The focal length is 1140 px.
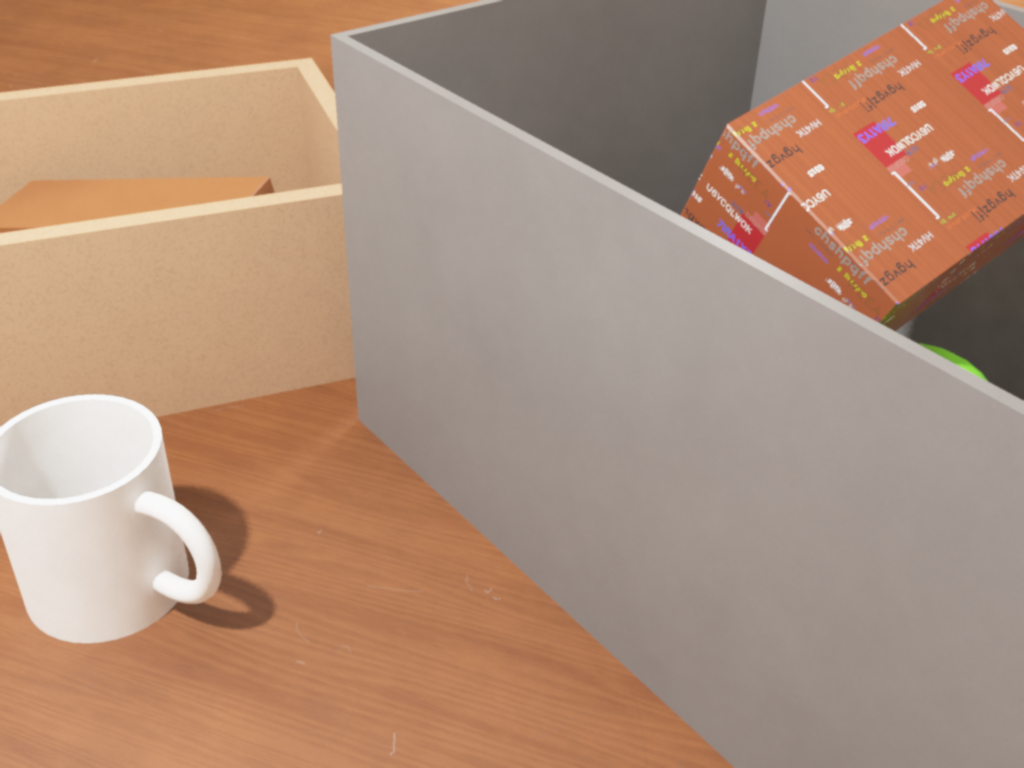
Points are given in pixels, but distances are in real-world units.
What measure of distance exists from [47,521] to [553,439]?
211mm

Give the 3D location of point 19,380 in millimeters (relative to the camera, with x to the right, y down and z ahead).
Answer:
(-258, -2, 601)

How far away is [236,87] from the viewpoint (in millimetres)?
746

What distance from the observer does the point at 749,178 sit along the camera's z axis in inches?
17.94

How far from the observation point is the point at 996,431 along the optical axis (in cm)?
30.7

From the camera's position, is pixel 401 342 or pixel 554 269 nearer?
pixel 554 269

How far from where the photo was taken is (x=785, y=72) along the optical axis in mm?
692

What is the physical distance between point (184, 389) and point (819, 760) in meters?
0.393

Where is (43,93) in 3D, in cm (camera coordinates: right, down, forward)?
(-29.0, -18.0, 70.8)

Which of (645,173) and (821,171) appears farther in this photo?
(645,173)

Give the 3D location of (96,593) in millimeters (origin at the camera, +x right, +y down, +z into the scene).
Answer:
(-180, 91, 495)

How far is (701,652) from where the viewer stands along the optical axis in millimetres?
456

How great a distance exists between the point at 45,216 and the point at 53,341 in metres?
0.114

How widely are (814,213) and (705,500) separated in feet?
0.388

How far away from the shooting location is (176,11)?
1194 mm

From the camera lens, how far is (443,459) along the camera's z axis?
0.578 m

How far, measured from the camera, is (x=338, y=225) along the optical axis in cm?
61.7

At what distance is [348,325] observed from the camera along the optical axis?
25.83 inches

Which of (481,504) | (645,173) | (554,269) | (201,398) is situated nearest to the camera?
(554,269)

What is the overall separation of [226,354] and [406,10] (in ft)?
2.266

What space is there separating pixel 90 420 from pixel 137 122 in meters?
0.284

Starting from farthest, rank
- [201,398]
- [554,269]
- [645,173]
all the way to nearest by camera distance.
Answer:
1. [645,173]
2. [201,398]
3. [554,269]
